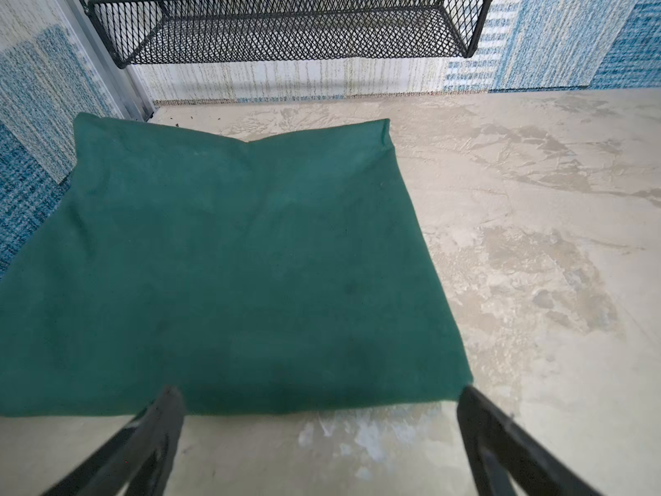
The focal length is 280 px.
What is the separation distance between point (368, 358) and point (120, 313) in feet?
0.482

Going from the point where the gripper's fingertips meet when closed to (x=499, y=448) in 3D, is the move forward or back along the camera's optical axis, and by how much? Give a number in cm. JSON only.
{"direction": "back", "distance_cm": 1.9}

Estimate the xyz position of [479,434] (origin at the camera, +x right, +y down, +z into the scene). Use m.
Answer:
(0.044, 0.052, 0.086)

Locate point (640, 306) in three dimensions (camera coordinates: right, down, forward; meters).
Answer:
(0.202, 0.036, 0.189)

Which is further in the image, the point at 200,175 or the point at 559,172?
the point at 559,172

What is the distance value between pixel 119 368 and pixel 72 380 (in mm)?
24

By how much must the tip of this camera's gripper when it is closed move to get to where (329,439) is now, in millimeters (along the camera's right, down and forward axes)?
(4, 46, 54)

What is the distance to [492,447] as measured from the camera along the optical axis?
0.262 ft

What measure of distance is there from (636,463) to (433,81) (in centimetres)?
39.5

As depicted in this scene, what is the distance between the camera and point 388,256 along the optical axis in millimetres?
183

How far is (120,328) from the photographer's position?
156 millimetres

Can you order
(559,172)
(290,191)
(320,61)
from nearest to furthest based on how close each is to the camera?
(290,191) < (559,172) < (320,61)

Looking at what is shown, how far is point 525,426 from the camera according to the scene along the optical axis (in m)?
0.152

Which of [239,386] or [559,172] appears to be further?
[559,172]

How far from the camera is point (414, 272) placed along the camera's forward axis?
174 mm

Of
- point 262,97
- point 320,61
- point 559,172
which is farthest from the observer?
point 262,97

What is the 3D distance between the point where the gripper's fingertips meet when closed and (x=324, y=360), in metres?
0.049

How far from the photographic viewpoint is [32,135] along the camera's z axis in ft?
0.890

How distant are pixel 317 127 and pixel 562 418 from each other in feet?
1.039

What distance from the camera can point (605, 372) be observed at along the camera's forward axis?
6.57 inches

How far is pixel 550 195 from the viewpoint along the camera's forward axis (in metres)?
0.252

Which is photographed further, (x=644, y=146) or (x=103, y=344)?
(x=644, y=146)

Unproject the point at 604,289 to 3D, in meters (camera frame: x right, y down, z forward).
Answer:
(0.187, 0.026, 0.197)

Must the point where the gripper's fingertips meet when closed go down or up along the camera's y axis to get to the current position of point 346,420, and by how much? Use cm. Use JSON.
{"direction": "down", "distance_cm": 4.0}

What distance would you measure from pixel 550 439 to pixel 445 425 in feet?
0.170

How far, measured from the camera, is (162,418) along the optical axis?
8.2cm

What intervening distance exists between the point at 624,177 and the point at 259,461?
0.367 metres
